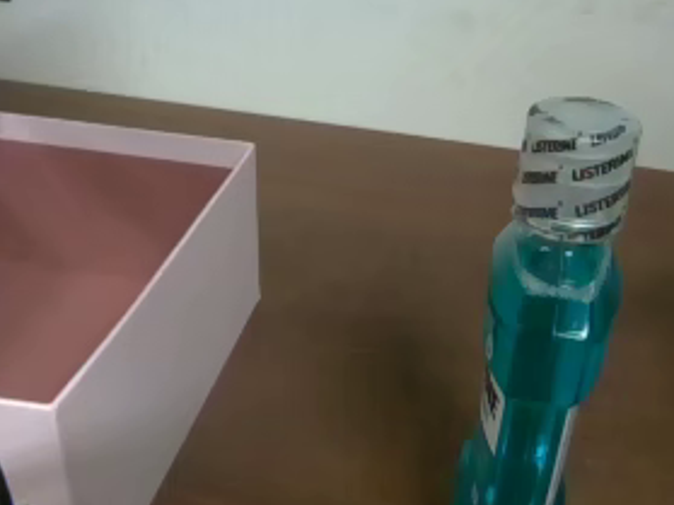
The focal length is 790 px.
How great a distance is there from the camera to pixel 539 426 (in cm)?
22.7

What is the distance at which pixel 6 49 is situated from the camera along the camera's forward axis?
2.290 ft

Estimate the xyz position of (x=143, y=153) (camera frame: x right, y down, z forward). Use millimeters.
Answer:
(-92, -48, 382)

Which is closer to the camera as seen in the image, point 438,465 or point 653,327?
point 438,465

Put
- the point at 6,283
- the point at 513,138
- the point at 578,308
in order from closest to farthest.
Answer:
the point at 578,308, the point at 6,283, the point at 513,138

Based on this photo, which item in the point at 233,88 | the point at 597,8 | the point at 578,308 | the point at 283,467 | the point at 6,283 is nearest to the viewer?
the point at 578,308

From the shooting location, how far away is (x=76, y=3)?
25.88 inches

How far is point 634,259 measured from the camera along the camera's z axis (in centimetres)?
48.1

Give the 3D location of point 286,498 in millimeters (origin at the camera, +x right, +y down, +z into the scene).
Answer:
(-19, 98, 321)

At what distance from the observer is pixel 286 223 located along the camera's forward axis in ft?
1.666

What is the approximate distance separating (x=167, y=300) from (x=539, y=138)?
0.157m

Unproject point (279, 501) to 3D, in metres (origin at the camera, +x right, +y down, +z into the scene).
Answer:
(-0.022, 0.099, 0.319)

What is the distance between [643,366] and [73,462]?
28.0 centimetres

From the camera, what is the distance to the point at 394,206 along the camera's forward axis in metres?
0.531

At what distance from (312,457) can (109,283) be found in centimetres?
16.2

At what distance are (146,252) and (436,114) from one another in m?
0.294

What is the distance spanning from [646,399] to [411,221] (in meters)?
0.197

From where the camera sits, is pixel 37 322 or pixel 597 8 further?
pixel 597 8

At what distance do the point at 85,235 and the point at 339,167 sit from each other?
0.214 m

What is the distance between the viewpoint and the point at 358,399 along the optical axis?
37.1 centimetres

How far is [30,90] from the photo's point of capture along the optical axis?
2.280ft

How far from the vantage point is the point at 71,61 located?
0.687 meters

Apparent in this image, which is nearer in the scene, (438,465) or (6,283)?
(438,465)
